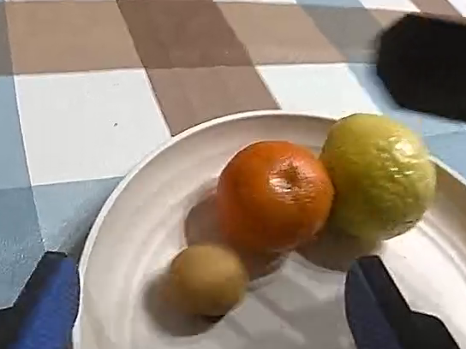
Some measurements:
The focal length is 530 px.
After a 180-degree roll of the camera about its lens axis, is the green fruit seen at (379, 166) pictured to the right or left of the orange seen at (275, 193)?
left
To bring the orange seen at (275, 193) toward the green fruit seen at (379, 166), should the gripper drag it leftward in the image?
no
